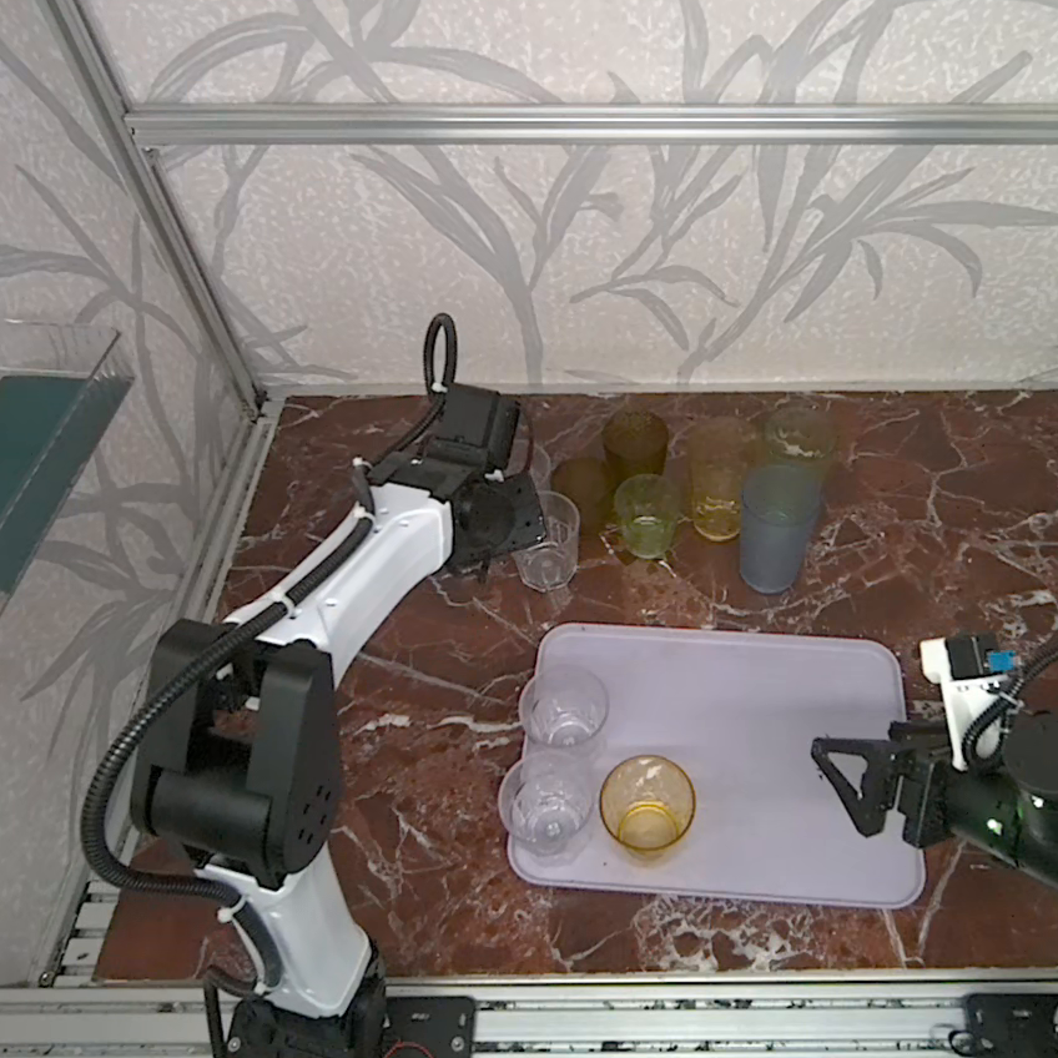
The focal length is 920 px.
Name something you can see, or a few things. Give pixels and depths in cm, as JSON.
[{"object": "green short glass", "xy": [649, 504], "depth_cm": 107.2}, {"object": "yellow short glass", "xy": [649, 801], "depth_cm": 86.9}, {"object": "tall yellow glass", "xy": [713, 452], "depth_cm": 104.8}, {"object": "aluminium base rail", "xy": [19, 1046], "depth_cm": 76.6}, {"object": "tall green glass", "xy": [800, 421], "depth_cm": 127.0}, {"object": "tall blue frosted glass", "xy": [782, 498], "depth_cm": 103.5}]
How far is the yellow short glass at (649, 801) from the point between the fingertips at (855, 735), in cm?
23.7
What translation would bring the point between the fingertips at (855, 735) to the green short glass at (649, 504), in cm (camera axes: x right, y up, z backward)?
-16.4, 17.2, -34.0
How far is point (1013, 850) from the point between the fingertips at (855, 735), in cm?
15.3
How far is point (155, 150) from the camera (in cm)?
98.0
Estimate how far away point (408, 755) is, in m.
0.918
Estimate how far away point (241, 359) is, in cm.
121.0
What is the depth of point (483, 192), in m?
1.055
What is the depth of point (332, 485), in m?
1.145
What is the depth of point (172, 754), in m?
0.486
